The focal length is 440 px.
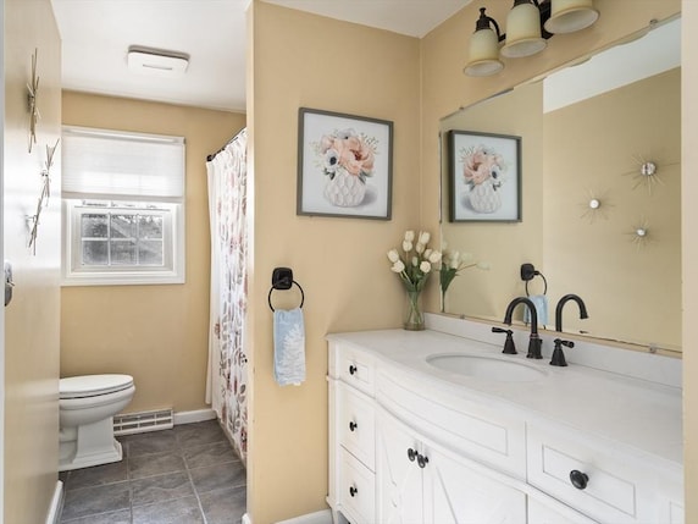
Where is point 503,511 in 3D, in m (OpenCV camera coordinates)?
(0.39, 0.64, 1.14)

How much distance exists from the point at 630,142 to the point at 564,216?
31cm

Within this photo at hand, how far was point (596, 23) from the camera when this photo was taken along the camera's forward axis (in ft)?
4.89

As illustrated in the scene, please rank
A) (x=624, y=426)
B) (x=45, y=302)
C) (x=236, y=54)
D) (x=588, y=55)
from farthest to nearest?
(x=236, y=54), (x=45, y=302), (x=588, y=55), (x=624, y=426)

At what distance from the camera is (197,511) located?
217cm

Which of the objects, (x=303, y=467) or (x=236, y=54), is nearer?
(x=303, y=467)

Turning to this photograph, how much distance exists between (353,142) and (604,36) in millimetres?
1067

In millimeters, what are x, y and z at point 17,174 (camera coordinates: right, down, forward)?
(-1022, -271, 1334)

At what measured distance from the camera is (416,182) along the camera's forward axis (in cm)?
232

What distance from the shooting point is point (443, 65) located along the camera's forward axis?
85.1 inches

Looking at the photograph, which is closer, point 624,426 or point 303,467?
point 624,426

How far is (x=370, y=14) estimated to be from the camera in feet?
6.83

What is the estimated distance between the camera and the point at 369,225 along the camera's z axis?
2.20 m

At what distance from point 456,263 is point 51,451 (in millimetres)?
2115

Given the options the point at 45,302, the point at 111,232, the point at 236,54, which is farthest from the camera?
the point at 111,232

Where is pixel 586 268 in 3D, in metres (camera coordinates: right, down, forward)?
(0.81, 0.02, 1.52)

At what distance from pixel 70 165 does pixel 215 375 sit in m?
1.78

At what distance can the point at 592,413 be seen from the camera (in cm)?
103

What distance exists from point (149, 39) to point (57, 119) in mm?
624

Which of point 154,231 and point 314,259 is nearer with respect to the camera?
point 314,259

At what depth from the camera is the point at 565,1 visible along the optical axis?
1.42 meters

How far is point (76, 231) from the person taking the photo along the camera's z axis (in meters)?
3.04

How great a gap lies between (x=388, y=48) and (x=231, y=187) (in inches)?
48.9
